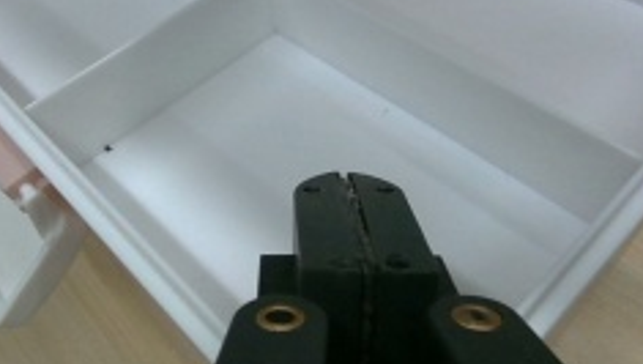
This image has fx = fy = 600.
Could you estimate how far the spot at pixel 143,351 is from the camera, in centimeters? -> 22.9 cm
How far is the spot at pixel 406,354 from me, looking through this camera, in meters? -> 0.076 m
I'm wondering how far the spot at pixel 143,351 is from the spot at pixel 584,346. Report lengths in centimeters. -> 16.5 cm
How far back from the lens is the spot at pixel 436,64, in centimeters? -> 16.8 cm
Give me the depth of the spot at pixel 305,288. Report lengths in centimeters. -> 7.6 cm
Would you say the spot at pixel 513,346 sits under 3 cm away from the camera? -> no
